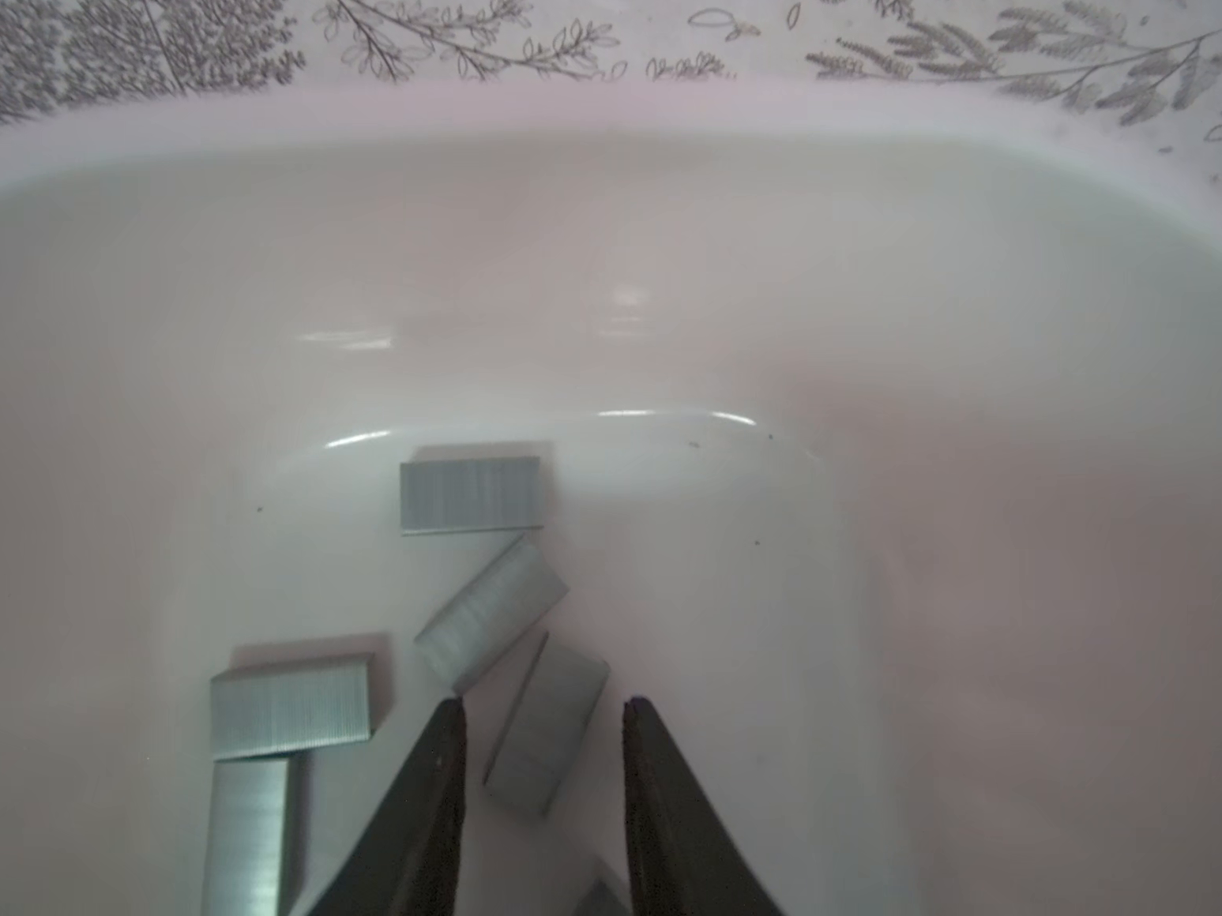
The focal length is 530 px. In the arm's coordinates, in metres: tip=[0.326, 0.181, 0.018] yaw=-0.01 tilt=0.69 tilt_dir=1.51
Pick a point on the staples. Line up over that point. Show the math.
Staples: at (468, 494)
Where the gripper would land: (538, 727)
Gap right in the image ≈ -0.013 m
Gap up in the image ≈ 0.039 m
Image right, in the arm's axes = (cos(yaw), sin(yaw)) = (cos(-0.01), sin(-0.01)) = (1.000, -0.010)
Image up, in the arm's axes = (-sin(yaw), cos(yaw)) = (0.010, 1.000)
Move = gap right × image right + gap up × image up = -0.013 × (1.000, -0.010) + 0.039 × (0.010, 1.000) = (-0.013, 0.039) m
Target = tip + move = (0.326, 0.181) + (-0.013, 0.039) = (0.313, 0.220) m
Distance to move = √((-0.013)² + 0.039²) = 0.041 m
Lined up to begin with (within 0.02 m)? 0.041 ≥ 0.02, so no
